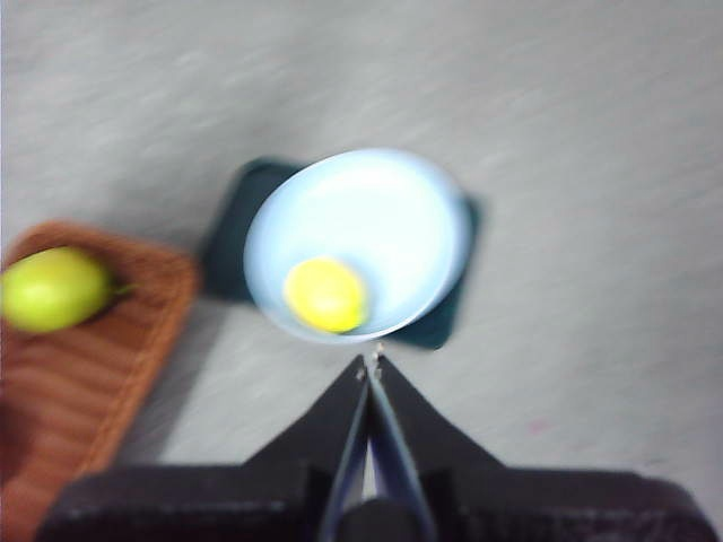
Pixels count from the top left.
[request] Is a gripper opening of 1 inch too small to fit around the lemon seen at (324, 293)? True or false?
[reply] true
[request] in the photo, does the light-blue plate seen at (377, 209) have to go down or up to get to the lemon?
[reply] down
